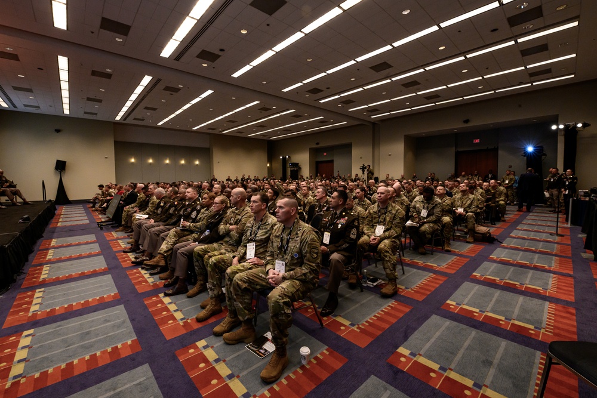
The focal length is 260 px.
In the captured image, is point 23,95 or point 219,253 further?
point 23,95

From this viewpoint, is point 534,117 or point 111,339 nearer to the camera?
point 111,339

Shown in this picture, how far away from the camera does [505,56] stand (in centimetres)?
829

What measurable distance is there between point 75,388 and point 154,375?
1.87 ft

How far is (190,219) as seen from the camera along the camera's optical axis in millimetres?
4609

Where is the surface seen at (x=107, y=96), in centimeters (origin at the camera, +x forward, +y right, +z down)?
(1173, -865, -464)

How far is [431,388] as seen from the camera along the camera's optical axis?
197 cm

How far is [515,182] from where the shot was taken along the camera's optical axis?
14523 mm

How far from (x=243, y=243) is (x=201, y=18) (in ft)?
19.1

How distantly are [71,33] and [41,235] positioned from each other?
5475 mm

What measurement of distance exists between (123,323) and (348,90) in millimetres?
11827

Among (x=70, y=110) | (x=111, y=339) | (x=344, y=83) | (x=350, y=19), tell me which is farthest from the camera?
(x=70, y=110)

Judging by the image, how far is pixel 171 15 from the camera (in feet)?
19.5

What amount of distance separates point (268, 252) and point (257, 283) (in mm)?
391

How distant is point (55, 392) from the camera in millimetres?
1991

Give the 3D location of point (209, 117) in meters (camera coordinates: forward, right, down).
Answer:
(16.25, -5.56, -5.13)

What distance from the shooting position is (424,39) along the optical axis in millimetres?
7188

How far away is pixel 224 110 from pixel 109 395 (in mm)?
14532

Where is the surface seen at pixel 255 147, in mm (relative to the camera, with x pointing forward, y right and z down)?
(25969, -4275, -5202)

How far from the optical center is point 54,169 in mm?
16000

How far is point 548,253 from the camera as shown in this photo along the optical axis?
5070mm

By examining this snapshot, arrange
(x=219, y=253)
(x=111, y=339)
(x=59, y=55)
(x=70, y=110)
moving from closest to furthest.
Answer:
1. (x=111, y=339)
2. (x=219, y=253)
3. (x=59, y=55)
4. (x=70, y=110)

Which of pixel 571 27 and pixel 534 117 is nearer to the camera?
pixel 571 27
